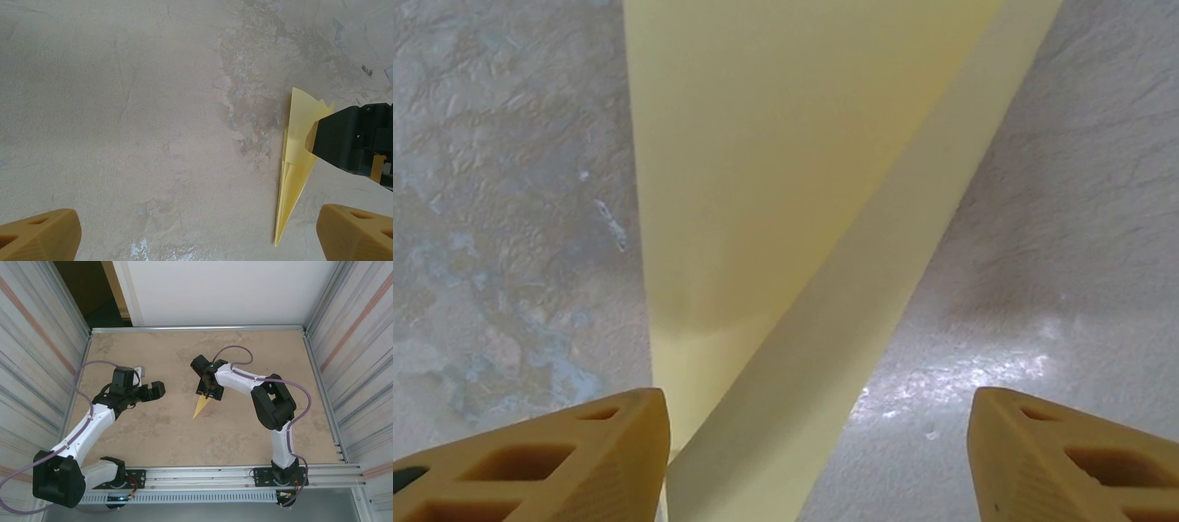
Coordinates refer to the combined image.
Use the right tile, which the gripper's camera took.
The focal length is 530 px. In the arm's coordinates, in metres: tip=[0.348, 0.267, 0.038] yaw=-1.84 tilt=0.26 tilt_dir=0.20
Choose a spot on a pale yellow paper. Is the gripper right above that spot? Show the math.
Pale yellow paper: at (792, 201)
Spot straight below the gripper: (830, 364)
Error right in the picture ~ -0.008 m
Error up in the picture ~ 0.034 m
Picture right, in the arm's axes = (cos(yaw), sin(yaw)) = (cos(-1.84), sin(-1.84)) = (-0.266, -0.964)
Picture up, in the arm's axes = (-sin(yaw), cos(yaw)) = (0.964, -0.266)
Move = error right * picture right + error up * picture up = -0.008 * (-0.266, -0.964) + 0.034 * (0.964, -0.266) = (0.035, -0.001) m
New position = tip + move = (0.348, 0.267) + (0.035, -0.001) = (0.383, 0.266) m
Length of the move = sqrt(0.035**2 + (-0.001)**2) = 0.035 m
Lined up (within 0.02 m)? 0.035 >= 0.02, so no
